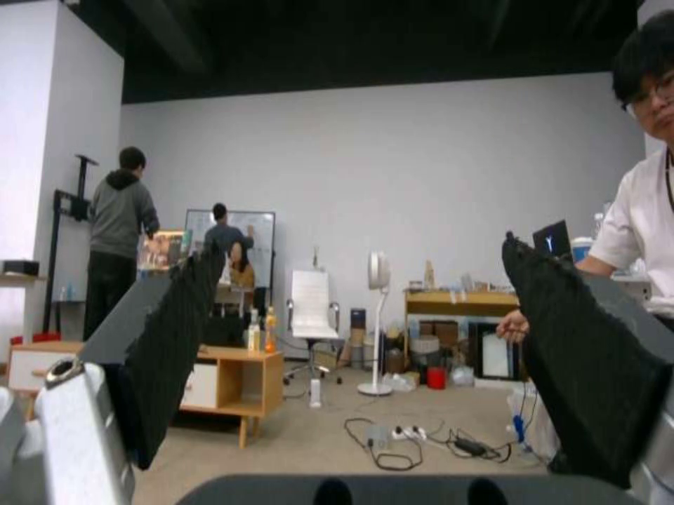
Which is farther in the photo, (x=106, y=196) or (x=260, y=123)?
(x=260, y=123)

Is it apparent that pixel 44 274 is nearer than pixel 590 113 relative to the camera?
Yes

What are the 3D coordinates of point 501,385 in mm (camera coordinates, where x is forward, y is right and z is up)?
(3465, 1648, -1021)

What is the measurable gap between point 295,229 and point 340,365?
1.686 meters

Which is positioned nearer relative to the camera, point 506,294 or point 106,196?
point 106,196

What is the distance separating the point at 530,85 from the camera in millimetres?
4883

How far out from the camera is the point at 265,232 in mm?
5115

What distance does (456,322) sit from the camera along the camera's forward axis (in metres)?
4.323

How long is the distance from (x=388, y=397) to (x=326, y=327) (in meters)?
0.856

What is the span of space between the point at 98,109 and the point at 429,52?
4.579 m

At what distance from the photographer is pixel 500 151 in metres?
4.813

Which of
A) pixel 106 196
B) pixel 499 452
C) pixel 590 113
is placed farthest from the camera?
pixel 590 113

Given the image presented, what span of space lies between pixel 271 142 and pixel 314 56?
1.184m

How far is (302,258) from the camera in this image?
199.82 inches

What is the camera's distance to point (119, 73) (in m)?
4.818

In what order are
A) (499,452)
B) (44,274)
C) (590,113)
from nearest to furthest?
(499,452) < (44,274) < (590,113)

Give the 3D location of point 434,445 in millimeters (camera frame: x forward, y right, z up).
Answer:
(2053, 572, -874)

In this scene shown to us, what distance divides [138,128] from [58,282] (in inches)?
96.71

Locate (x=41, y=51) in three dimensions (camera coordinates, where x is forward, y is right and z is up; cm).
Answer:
(379.8, -330.5, 166.6)

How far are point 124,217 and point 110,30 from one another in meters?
2.913

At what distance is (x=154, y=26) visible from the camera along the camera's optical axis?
14.940 feet

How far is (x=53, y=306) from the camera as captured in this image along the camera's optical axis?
3623 millimetres

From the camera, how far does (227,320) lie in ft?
7.308
